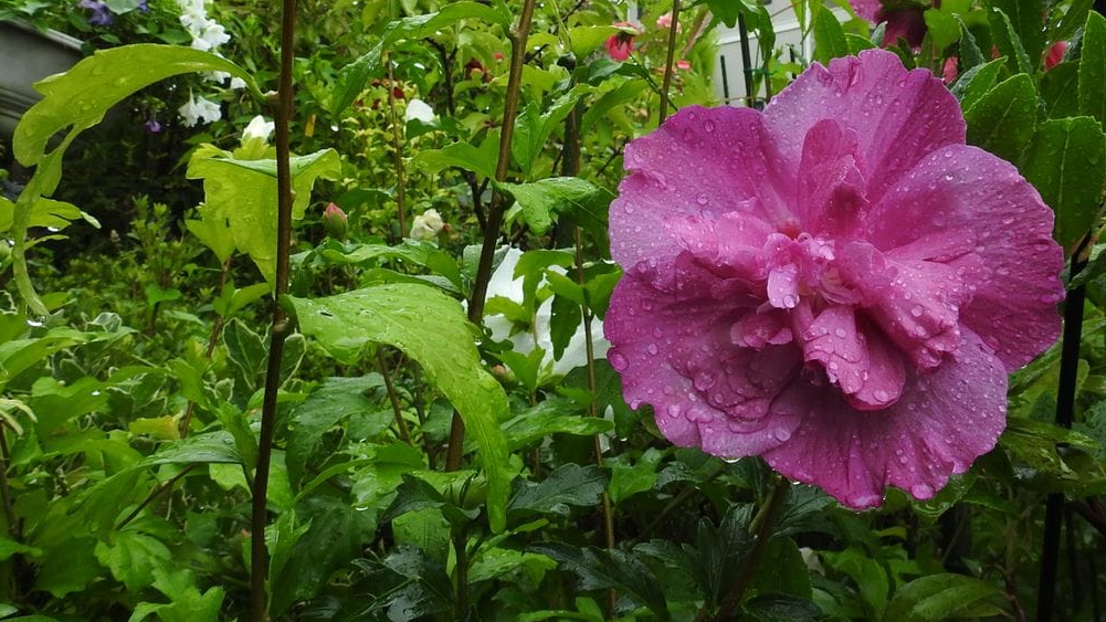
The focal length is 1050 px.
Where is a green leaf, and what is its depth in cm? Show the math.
Position in the image: (434, 356)
Edge pixels: (347, 293), (508, 454)
Size in pixels = √((508 − 347)² + (454 − 293)²) = 228 px
Actual size ≈ 5.1 cm
Depth = focal length × actual size / size in pixels = 1050 × 5.1 / 228 = 23.5 cm
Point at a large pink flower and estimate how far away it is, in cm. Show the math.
Position in the image: (831, 281)
Edge pixels: (612, 241), (1057, 325)
Size in pixels = √((1057 − 612)² + (325 − 241)²) = 453 px
Actual size ≈ 9.7 cm
Depth = focal length × actual size / size in pixels = 1050 × 9.7 / 453 = 22.5 cm
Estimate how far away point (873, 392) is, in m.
0.212
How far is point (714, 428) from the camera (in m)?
0.221
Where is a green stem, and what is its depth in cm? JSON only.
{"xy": [746, 573], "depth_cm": 25.9}
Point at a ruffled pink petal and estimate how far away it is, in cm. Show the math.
Position in the image: (893, 432)
Edge pixels: (769, 464), (1004, 402)
Size in pixels = √((1004 − 769)² + (464 − 402)²) = 243 px
Actual size ≈ 5.0 cm
Depth = focal length × actual size / size in pixels = 1050 × 5.0 / 243 = 21.6 cm
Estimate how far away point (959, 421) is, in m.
0.215
